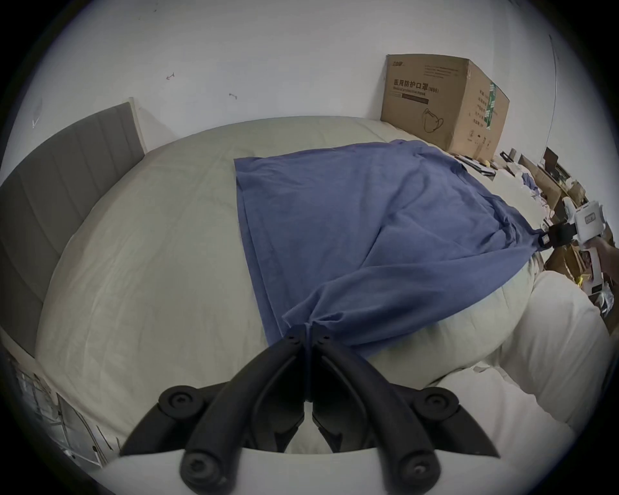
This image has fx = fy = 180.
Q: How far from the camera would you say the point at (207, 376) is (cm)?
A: 10.8 cm from the camera.
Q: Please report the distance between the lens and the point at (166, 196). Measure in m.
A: It's roughly 0.289 m from the lens.
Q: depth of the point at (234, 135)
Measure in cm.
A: Somewhere near 57.0 cm.
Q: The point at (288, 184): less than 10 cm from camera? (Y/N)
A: N
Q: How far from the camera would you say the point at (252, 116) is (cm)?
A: It's roughly 82.1 cm from the lens.
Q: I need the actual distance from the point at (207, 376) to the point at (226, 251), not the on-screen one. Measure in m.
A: That's roughly 0.133 m.
